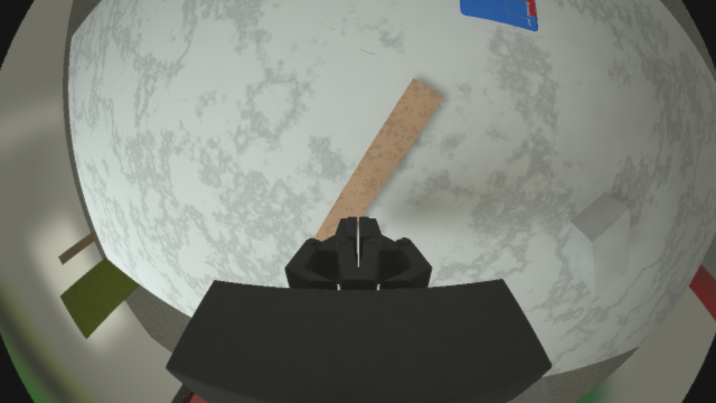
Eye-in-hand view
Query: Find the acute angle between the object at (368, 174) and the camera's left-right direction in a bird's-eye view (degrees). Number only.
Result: 60
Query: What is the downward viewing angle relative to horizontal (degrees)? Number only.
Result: 64
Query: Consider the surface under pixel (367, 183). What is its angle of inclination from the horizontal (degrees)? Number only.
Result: 0
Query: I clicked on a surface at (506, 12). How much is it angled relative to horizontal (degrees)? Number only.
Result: 0
